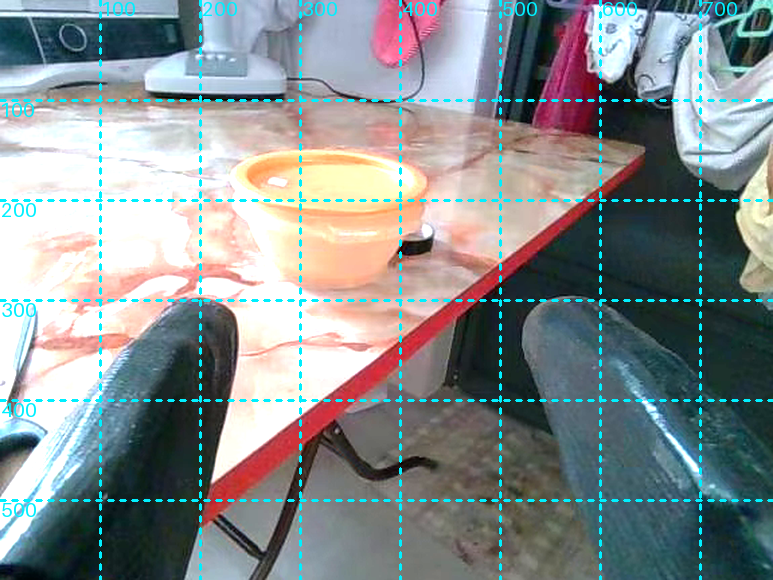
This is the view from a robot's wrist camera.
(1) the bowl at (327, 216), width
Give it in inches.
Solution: 4.3 inches
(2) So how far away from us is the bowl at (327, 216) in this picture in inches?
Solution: 12.0 inches
